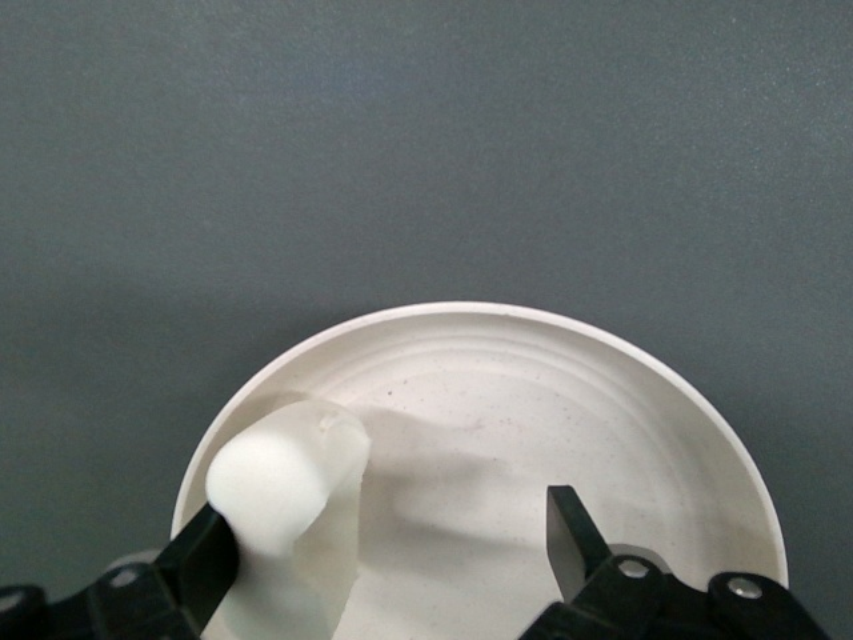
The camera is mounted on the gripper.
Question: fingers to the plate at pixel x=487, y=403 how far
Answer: approximately 48mm

